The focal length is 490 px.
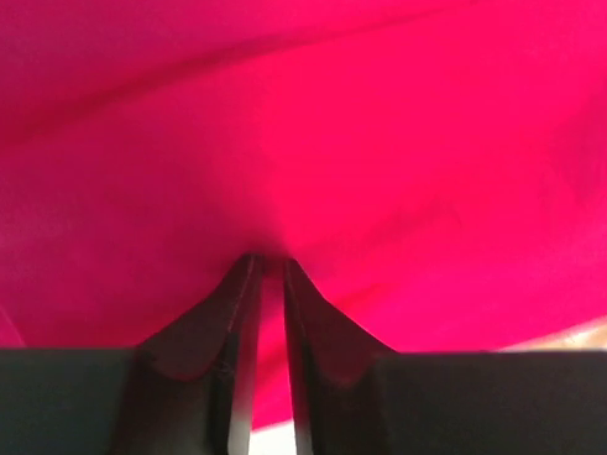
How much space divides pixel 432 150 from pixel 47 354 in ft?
0.41

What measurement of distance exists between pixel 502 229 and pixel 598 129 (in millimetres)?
43

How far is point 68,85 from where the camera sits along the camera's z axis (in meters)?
0.10

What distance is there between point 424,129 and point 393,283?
0.06m

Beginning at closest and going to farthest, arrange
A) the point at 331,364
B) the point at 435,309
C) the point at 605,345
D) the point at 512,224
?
the point at 331,364 → the point at 512,224 → the point at 435,309 → the point at 605,345

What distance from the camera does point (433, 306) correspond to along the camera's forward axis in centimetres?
18.9

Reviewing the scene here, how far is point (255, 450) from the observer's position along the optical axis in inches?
9.41

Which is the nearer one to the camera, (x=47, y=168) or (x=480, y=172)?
(x=47, y=168)

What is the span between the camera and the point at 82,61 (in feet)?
0.32

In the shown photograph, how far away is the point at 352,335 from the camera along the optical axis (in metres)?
0.09

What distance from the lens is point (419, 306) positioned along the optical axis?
0.613 feet

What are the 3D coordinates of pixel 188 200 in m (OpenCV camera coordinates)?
(-0.030, -0.007, 0.125)

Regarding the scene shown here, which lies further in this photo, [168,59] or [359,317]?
[359,317]

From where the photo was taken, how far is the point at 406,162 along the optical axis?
0.14 metres

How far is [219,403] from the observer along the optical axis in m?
0.07

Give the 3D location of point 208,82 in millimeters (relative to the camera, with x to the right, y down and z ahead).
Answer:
(-22, -33, 108)

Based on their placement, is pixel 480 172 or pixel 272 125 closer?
pixel 272 125

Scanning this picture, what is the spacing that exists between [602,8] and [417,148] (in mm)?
59

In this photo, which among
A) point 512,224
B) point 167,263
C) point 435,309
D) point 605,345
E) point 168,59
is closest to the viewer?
point 168,59

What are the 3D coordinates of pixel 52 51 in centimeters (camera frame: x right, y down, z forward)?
(-5.1, -3.6, 9.3)

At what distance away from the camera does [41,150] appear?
105 millimetres

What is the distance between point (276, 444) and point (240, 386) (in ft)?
0.50
